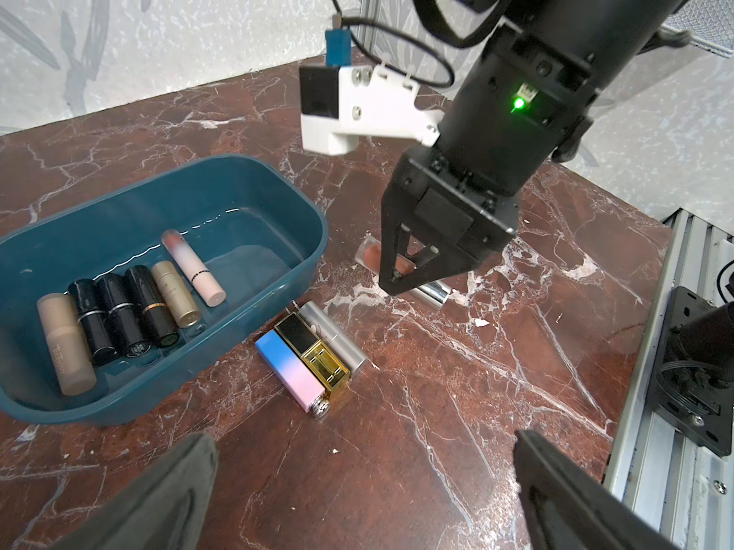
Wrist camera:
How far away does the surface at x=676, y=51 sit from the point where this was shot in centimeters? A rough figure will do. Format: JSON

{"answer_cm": 46}

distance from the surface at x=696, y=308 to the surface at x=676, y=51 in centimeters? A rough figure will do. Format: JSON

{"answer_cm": 36}

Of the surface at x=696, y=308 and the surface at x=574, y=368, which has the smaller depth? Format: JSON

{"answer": "surface at x=574, y=368"}

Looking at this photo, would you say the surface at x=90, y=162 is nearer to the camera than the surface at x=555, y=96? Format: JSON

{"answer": false}

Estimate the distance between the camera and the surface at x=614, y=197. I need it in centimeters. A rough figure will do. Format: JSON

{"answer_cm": 54}

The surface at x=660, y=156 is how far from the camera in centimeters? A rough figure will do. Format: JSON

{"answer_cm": 53}

